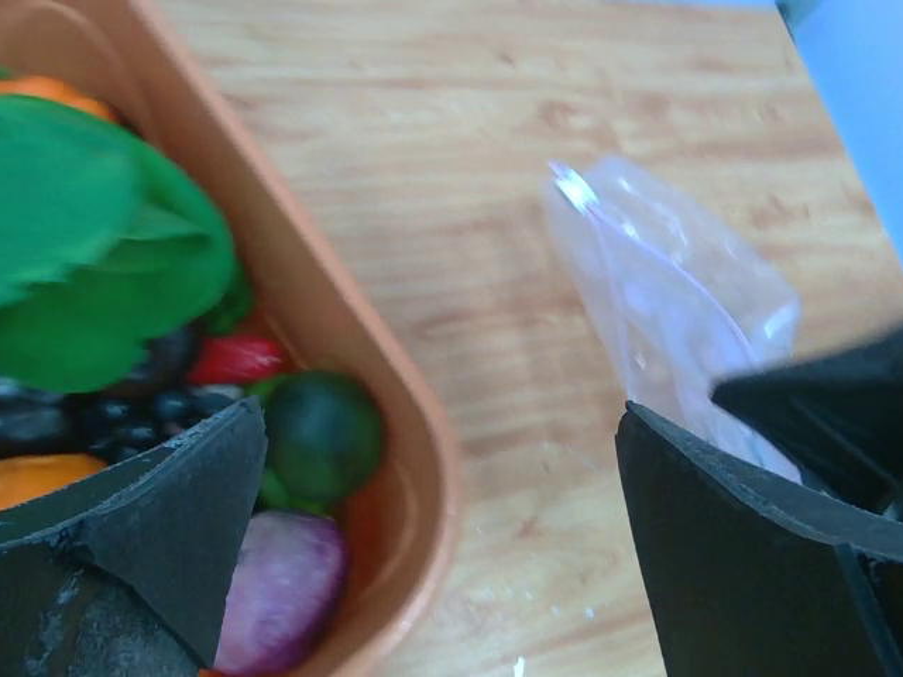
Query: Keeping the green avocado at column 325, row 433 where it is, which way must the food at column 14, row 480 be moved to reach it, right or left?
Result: right
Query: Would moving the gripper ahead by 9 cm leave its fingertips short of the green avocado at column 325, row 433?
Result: no
